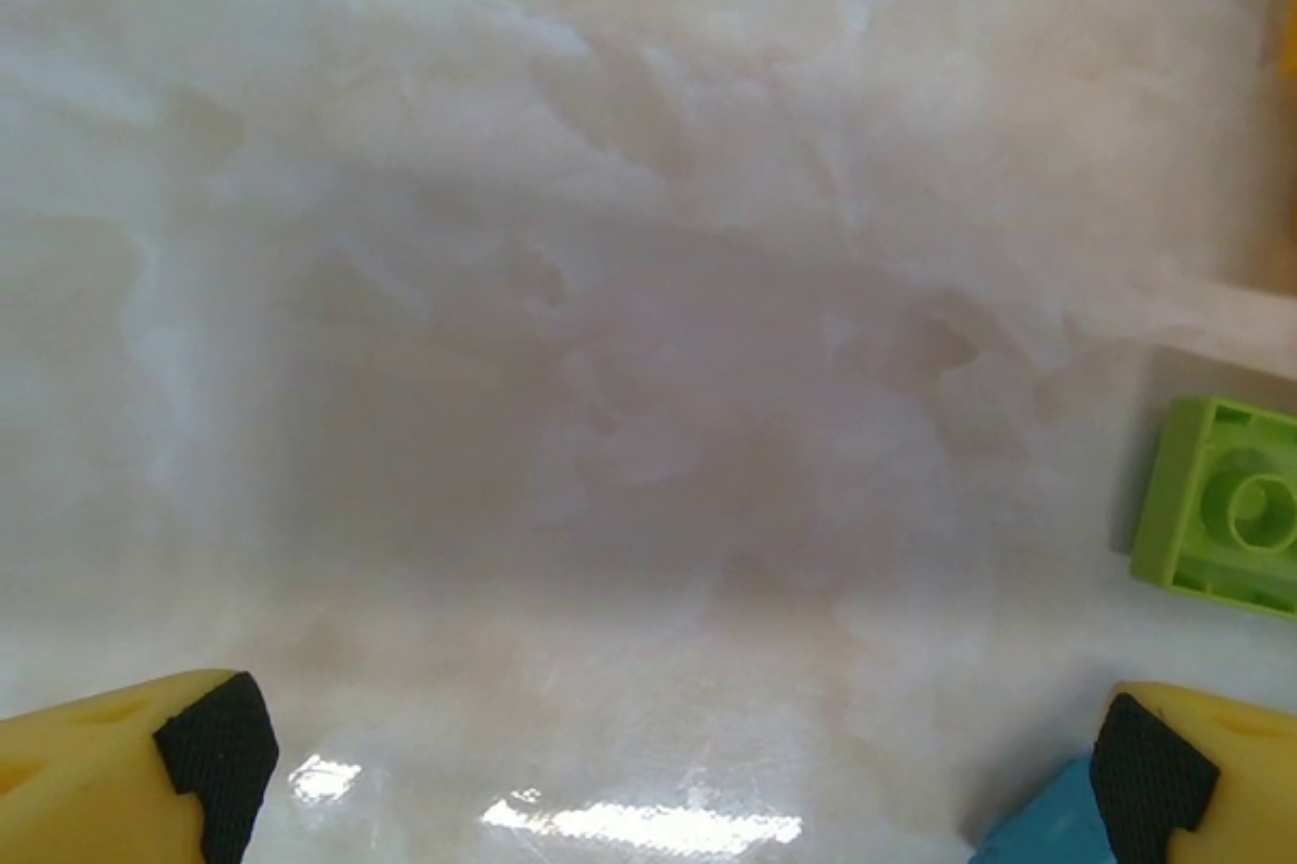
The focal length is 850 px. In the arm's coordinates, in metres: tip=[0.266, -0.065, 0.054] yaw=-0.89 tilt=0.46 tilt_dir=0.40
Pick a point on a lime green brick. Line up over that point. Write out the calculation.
Lime green brick: at (1255, 522)
Spot straight below the gripper: (641, 620)
Offset right in the picture ≈ 0.100 m
Offset up in the picture ≈ 0.017 m
Picture right, in the arm's axes = (cos(yaw), sin(yaw)) = (cos(-0.89), sin(-0.89)) = (0.629, -0.777)
Picture up, in the arm's axes = (-sin(yaw), cos(yaw)) = (0.777, 0.629)
Move = offset right · picture right + offset up · picture up = 0.100 · (0.629, -0.777) + 0.017 · (0.777, 0.629) = (0.076, -0.067) m
Target = tip + move = (0.266, -0.065) + (0.076, -0.067) = (0.342, -0.132) m
Distance to move = √(0.076² + (-0.067)²) = 0.101 m
Lined up before the move (within 0.02 m)? 0.101 ≥ 0.02, so no
